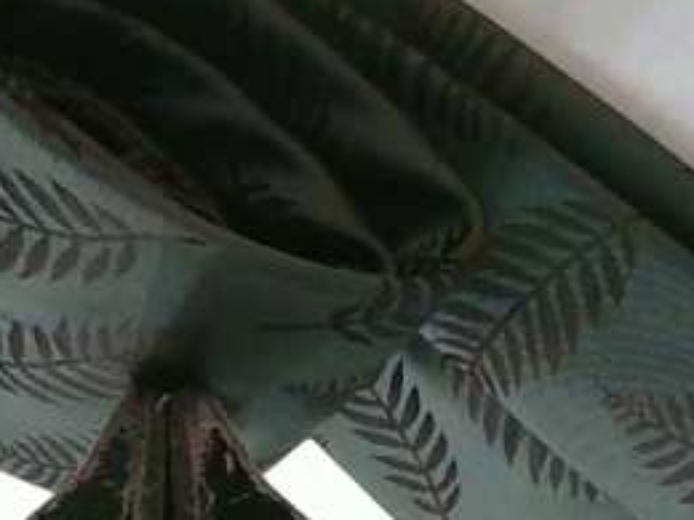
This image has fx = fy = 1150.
- At what distance from the camera does the spot at 447,308 appear? Answer in metres.
= 0.152
- What is the depth value of the spot at 527,142? Answer in metres.
= 0.139
- How far does the camera sit from the spot at 25,169? Answer in metres.
= 0.116
- Estimate depth: the spot at 174,369. Answer in metres.
= 0.132
